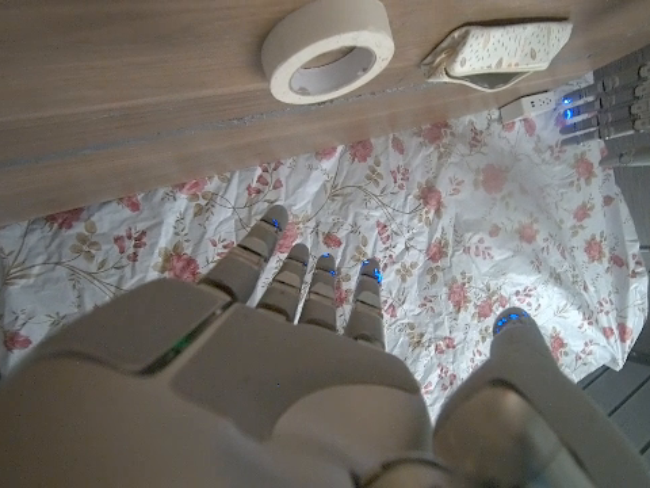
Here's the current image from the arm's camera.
The distance between the lens and the spot at pixel (467, 254) is 74.5 cm.
Looking through the camera, the spot at pixel (183, 233) is about 60.9 cm away.
Checking the spot at pixel (195, 35) against the spot at pixel (574, 208), the one with less depth is the spot at pixel (195, 35).
Going straight from the spot at pixel (249, 111) to the spot at pixel (467, 254) covers 61.4 cm.
